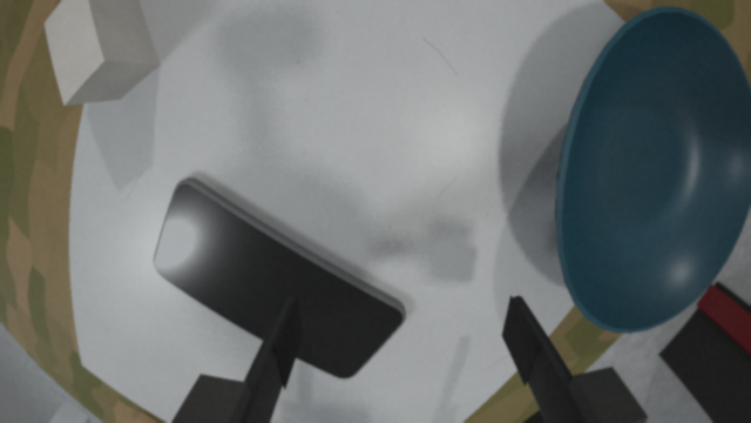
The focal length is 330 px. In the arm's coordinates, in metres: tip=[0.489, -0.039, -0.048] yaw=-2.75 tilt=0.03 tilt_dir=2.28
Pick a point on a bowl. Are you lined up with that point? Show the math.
Bowl: at (654, 170)
Spot straight below the gripper: (400, 271)
Error right in the image ~ 0.167 m
Error up in the image ~ 0.065 m
Image right, in the arm's axes = (cos(yaw), sin(yaw)) = (cos(-2.75), sin(-2.75)) = (-0.924, -0.382)
Image up, in the arm's axes = (-sin(yaw), cos(yaw)) = (0.382, -0.924)
Move = error right * image right + error up * image up = 0.167 * (-0.924, -0.382) + 0.065 * (0.382, -0.924) = (-0.129, -0.124) m
Target = tip + move = (0.489, -0.039) + (-0.129, -0.124) = (0.360, -0.163) m
Length of the move = sqrt((-0.129)**2 + (-0.124)**2) = 0.179 m
Lined up (within 0.02 m)? 0.179 >= 0.02, so no
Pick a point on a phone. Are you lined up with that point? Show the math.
Phone: at (269, 270)
Spot straight below the gripper: (400, 271)
Error right in the image ~ -0.074 m
Error up in the image ~ 0.004 m
Image right, in the arm's axes = (cos(yaw), sin(yaw)) = (cos(-2.75), sin(-2.75)) = (-0.924, -0.382)
Image up, in the arm's axes = (-sin(yaw), cos(yaw)) = (0.382, -0.924)
Move = error right * image right + error up * image up = -0.074 * (-0.924, -0.382) + 0.004 * (0.382, -0.924) = (0.070, 0.025) m
Target = tip + move = (0.489, -0.039) + (0.070, 0.025) = (0.559, -0.014) m
Length of the move = sqrt(0.070**2 + 0.025**2) = 0.074 m
Lined up (within 0.02 m)? 0.074 >= 0.02, so no
